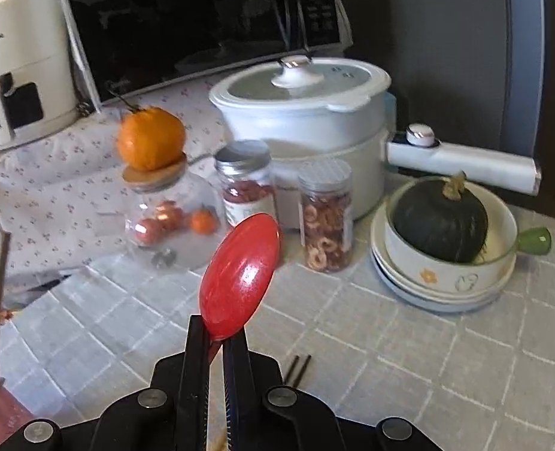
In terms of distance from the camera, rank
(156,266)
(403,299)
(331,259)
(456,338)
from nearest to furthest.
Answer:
(456,338) → (403,299) → (331,259) → (156,266)

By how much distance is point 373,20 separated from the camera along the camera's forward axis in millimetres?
752

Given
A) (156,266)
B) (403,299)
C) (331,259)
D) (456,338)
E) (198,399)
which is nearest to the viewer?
(198,399)

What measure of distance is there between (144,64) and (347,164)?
0.371 meters

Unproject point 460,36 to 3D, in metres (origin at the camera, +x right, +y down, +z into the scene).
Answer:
(0.349, -0.339, 0.553)

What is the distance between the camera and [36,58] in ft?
1.615

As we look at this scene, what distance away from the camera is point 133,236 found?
513mm

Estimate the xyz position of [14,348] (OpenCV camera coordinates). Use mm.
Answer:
(-323, 157, 357)

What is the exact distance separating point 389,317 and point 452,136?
488 millimetres

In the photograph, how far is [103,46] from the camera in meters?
0.478

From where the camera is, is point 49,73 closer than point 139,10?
No

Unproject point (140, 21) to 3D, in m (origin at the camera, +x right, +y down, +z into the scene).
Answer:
(-0.201, -0.322, 0.484)

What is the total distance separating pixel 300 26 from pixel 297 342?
519mm

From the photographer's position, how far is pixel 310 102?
37.3 cm

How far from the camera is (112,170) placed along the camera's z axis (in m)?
0.630

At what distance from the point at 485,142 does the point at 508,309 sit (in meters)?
0.381

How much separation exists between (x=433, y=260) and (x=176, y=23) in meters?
0.502

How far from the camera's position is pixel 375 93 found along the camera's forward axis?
38.7 centimetres

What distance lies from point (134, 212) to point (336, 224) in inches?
9.44

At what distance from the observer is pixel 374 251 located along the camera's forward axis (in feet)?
1.285

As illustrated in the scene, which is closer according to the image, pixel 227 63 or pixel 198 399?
pixel 198 399

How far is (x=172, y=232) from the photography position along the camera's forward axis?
518mm

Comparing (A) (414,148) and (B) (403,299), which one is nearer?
(B) (403,299)
